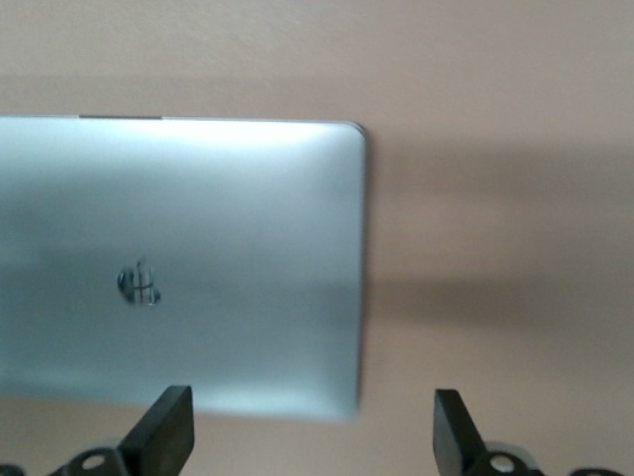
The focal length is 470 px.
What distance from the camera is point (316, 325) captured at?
1.071 ft

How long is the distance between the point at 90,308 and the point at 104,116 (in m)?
0.136

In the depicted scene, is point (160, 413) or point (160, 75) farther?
point (160, 75)

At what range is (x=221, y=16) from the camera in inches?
11.05

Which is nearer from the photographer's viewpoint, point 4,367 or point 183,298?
point 183,298

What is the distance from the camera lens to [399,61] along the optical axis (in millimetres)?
274

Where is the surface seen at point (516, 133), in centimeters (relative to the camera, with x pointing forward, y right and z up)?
(27.7, 12.0, 6.3)

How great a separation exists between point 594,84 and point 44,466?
502 millimetres

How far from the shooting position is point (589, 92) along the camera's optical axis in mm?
264

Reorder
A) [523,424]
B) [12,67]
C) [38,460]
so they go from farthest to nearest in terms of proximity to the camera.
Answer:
[38,460]
[523,424]
[12,67]

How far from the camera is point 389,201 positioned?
0.984 feet

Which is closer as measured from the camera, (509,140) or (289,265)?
(509,140)

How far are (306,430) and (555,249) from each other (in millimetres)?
224

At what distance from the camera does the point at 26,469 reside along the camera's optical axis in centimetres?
41.1

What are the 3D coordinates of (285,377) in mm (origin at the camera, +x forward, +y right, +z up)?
(343, -22, -101)

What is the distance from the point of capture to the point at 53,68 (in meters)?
0.304

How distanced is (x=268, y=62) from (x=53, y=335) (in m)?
0.253

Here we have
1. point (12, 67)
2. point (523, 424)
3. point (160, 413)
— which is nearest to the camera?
point (160, 413)

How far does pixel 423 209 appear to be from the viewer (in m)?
0.298

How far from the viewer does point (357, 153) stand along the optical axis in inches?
11.28

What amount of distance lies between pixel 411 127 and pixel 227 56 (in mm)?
119

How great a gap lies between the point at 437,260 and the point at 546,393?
0.130 m

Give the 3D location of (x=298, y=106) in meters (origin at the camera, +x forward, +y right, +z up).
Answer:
(0.290, -0.011, 0.080)
